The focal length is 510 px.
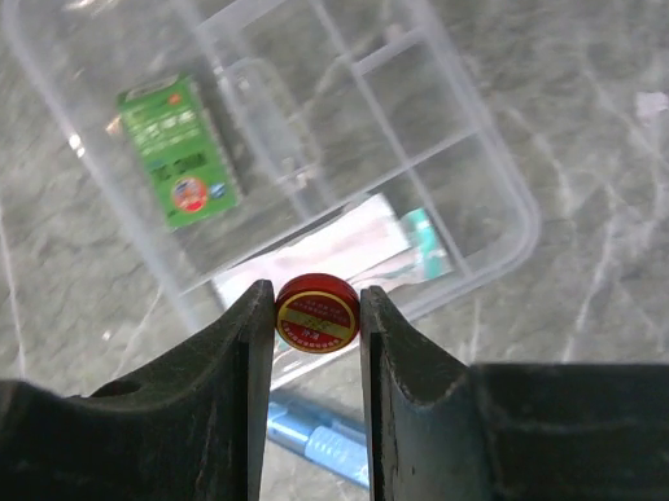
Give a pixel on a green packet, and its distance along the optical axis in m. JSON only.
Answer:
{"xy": [179, 149], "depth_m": 0.215}

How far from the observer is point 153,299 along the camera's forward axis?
255 mm

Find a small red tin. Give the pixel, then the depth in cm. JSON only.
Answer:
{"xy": [316, 316], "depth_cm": 14.3}

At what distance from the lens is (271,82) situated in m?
0.23

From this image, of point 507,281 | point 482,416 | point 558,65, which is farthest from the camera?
point 507,281

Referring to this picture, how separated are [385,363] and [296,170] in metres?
0.16

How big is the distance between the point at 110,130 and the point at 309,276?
15.1cm

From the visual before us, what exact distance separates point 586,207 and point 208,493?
0.21 m

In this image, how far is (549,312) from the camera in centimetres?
23.6

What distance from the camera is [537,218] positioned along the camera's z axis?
228mm

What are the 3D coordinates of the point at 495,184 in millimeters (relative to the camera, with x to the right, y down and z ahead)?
(72, -30, 226)

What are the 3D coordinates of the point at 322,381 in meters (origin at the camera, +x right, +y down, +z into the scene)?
(-0.006, 0.064, 0.254)

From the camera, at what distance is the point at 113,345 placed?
26.3 centimetres

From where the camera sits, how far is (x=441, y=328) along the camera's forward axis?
243mm

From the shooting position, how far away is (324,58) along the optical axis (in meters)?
0.22

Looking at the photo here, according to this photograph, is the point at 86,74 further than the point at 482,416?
Yes

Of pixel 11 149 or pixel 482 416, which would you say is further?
pixel 11 149

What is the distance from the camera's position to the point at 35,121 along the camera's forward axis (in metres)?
0.24

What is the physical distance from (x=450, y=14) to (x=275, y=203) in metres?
0.11
